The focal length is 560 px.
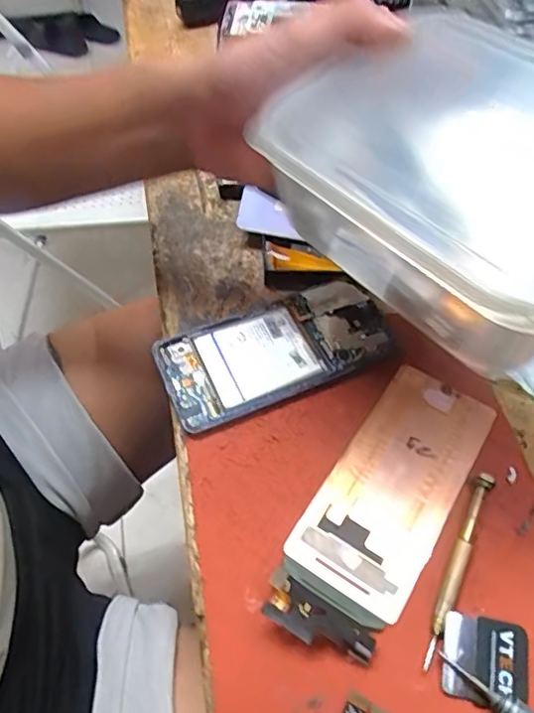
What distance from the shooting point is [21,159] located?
13.97 inches

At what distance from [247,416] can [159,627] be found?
0.854 ft

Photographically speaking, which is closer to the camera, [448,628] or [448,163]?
[448,628]

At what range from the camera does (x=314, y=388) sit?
372mm

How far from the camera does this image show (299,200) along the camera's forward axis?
0.291 metres

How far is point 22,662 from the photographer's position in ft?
1.306

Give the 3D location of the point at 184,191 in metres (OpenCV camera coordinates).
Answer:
(-0.072, -0.143, 0.484)

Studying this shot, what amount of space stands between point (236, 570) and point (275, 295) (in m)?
0.201

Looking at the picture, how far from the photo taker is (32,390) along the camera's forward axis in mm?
499

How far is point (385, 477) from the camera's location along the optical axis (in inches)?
13.52

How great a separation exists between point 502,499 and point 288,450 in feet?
0.427

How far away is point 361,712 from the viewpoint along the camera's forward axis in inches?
10.53

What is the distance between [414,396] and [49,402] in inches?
12.54

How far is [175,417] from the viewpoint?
36.4 centimetres

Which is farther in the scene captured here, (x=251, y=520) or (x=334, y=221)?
(x=251, y=520)

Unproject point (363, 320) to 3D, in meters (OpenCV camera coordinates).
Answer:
(0.069, -0.026, 0.399)

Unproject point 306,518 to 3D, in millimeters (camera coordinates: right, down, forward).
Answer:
(23, 94, 325)

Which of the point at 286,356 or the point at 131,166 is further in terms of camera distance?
the point at 286,356

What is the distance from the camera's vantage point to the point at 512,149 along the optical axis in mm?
307

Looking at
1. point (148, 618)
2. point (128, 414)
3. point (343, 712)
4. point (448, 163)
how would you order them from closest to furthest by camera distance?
1. point (343, 712)
2. point (448, 163)
3. point (148, 618)
4. point (128, 414)

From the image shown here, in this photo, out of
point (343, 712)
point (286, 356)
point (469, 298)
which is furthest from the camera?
point (286, 356)

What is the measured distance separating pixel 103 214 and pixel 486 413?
70.4cm

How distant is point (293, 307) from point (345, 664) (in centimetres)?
22.7
